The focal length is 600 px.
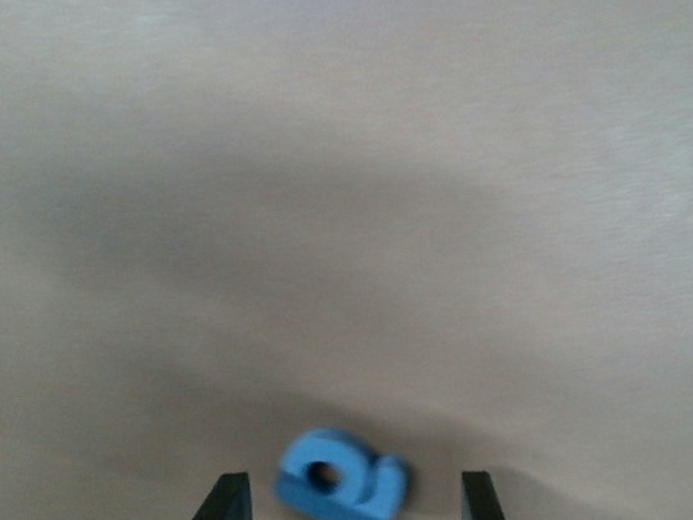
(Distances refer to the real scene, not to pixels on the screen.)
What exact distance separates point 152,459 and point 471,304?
0.336 feet

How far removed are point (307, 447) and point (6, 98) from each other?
125 mm

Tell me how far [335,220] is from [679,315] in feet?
0.305

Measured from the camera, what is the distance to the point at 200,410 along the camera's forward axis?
0.559 ft

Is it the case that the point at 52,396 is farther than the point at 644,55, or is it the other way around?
the point at 52,396

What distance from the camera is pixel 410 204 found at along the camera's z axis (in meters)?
0.154

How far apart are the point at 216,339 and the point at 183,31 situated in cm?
8.2

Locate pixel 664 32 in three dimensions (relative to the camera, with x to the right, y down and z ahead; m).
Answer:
(0.078, -0.055, 0.140)

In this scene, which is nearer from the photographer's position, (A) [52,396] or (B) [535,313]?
(B) [535,313]

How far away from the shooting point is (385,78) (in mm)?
152

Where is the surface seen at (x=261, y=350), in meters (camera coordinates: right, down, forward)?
(-0.023, 0.025, 0.165)

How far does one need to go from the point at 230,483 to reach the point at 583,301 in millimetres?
101

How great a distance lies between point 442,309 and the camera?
156 millimetres

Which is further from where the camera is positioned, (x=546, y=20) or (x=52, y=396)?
(x=52, y=396)

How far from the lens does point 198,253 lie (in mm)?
166

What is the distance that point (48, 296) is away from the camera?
17.4 centimetres

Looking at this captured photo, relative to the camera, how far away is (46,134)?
6.66 inches

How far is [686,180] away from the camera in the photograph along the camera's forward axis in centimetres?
14.2

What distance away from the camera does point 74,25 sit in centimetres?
16.5

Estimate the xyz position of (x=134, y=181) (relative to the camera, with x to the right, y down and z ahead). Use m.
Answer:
(-0.057, -0.021, 0.166)

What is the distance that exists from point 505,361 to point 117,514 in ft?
0.403
